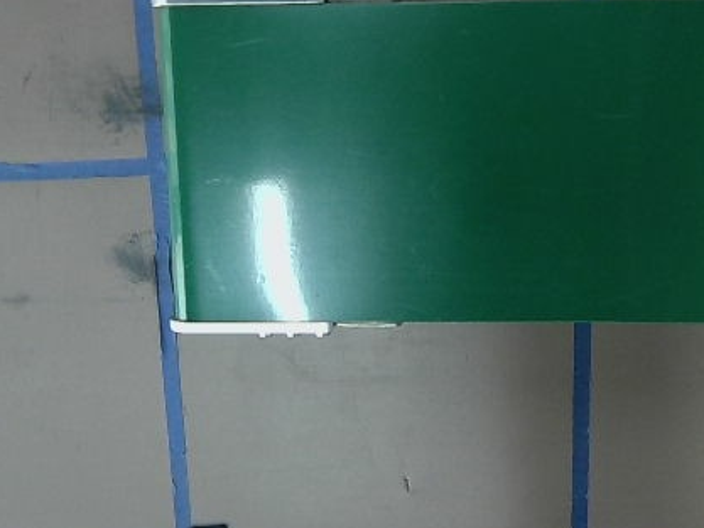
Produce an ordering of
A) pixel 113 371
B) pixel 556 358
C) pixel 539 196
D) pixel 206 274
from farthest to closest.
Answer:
pixel 113 371 → pixel 556 358 → pixel 206 274 → pixel 539 196

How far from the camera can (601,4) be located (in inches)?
13.73

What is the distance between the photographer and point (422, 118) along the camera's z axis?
0.367m

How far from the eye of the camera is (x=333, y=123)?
371mm

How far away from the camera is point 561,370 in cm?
45.0

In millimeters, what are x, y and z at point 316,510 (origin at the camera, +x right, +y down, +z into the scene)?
(-21, 151, 485)

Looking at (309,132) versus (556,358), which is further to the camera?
(556,358)

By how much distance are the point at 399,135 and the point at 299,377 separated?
172mm

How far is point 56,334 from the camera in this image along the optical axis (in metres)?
0.483

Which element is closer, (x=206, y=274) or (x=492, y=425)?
(x=206, y=274)

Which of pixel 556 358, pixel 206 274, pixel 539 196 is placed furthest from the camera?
pixel 556 358

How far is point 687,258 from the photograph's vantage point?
36.2 centimetres

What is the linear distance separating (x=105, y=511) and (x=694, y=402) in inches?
14.38

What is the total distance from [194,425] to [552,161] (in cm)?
26.9

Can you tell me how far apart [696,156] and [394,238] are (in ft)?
0.485

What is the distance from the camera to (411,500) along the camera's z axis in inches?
18.75

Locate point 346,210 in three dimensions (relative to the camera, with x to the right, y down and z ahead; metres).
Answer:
(-0.002, -0.026, 0.378)

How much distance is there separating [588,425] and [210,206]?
0.252 metres

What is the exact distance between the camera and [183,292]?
1.293ft

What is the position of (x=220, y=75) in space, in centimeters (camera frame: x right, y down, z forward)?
(-6.2, -8.9, 37.2)

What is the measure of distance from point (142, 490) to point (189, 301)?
165 mm

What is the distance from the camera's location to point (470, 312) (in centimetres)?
37.8

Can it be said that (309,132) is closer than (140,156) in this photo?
Yes
